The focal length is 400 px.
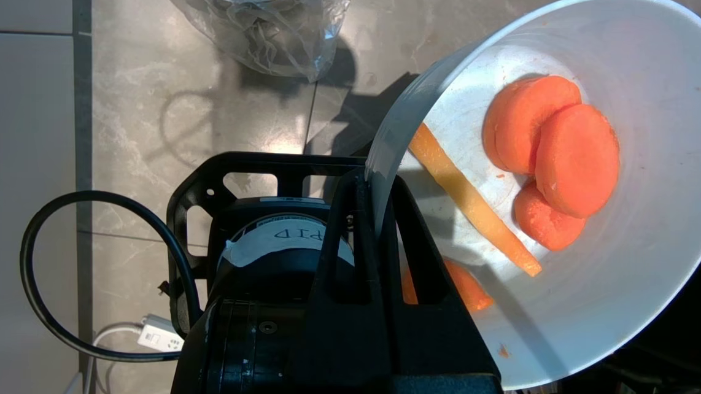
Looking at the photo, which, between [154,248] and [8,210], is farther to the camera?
[154,248]

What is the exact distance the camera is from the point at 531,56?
18.5 cm

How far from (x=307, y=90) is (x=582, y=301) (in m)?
0.569

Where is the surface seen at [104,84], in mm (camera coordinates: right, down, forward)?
(-392, -177, 610)

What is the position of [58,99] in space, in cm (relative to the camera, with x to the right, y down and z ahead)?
(-38.1, -12.7, 49.6)

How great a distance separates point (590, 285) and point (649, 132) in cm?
7.8

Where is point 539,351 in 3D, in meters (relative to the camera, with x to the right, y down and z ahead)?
(0.089, 0.074, 0.192)

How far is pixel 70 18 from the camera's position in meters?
0.497

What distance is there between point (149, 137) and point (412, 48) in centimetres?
47.1

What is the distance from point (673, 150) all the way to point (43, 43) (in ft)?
1.941

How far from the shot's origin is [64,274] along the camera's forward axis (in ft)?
1.918

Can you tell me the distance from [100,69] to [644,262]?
0.707 m

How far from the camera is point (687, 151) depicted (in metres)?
0.177

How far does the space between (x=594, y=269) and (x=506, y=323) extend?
5.3 cm

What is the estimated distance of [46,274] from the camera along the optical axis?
53.4 centimetres

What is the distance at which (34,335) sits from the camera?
1.742ft

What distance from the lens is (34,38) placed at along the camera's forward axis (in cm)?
43.0

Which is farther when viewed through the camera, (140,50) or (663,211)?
(140,50)

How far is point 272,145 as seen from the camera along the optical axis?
0.704 meters

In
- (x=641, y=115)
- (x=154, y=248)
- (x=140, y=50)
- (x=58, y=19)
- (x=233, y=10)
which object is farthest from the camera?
(x=154, y=248)

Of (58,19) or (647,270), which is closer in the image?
(647,270)

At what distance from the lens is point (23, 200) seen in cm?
45.3

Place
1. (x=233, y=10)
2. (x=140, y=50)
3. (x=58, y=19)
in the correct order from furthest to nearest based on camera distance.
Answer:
(x=140, y=50) → (x=58, y=19) → (x=233, y=10)
